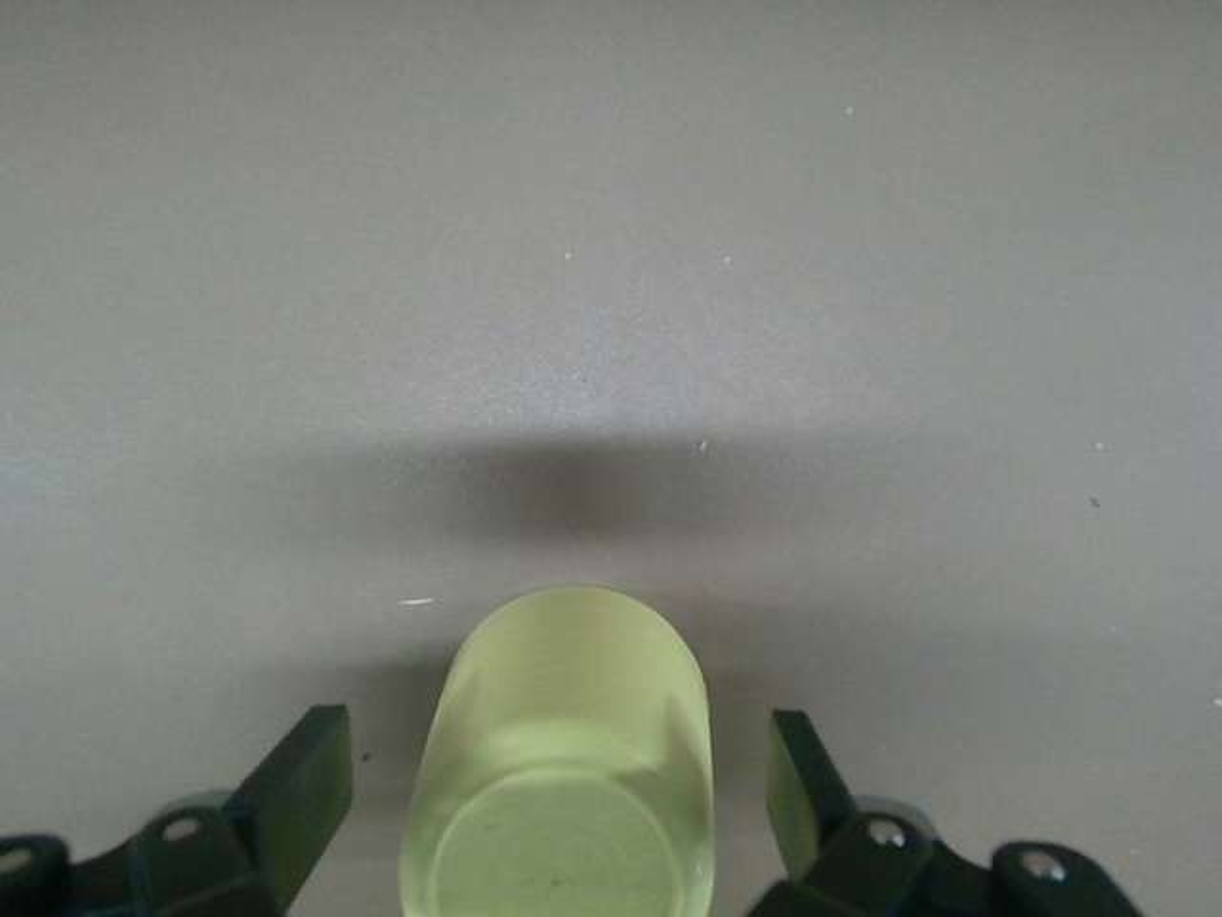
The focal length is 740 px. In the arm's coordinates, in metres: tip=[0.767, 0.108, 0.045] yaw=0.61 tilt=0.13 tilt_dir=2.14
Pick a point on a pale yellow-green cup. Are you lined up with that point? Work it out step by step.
Pale yellow-green cup: at (562, 801)
Going straight down, the gripper lands at: (567, 730)
Offset right in the picture ≈ 0.001 m
Offset up in the picture ≈ 0.000 m
Picture right, in the arm's axes = (cos(yaw), sin(yaw)) = (cos(0.61), sin(0.61)) = (0.820, 0.573)
Picture up, in the arm's axes = (-sin(yaw), cos(yaw)) = (-0.573, 0.820)
Move = offset right × picture right + offset up × picture up = 0.001 × (0.820, 0.573) + 0.000 × (-0.573, 0.820) = (0.001, 0.001) m
New position = tip + move = (0.767, 0.108) + (0.001, 0.001) = (0.768, 0.109) m
Distance to move = √(0.001² + 0.001²) = 0.001 m
Lined up (within 0.02 m)? 0.001 < 0.02, so yes
